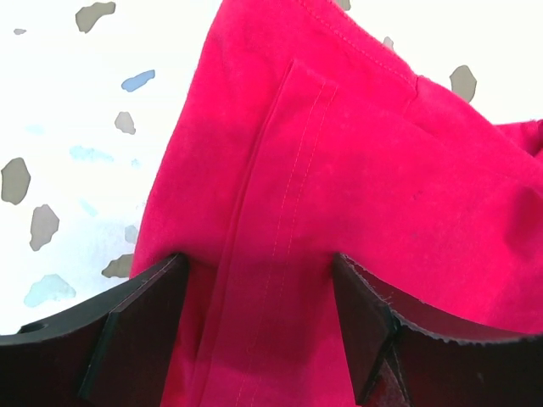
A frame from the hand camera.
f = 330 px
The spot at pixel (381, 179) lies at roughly 15.4 cm from the camera.
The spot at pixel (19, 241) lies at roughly 14.6 cm from the camera.
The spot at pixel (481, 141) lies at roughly 15.6 cm from the camera.
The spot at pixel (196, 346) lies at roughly 15.2 cm from the camera.
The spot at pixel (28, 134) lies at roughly 14.4 cm from the camera.
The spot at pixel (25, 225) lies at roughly 14.6 cm from the camera.
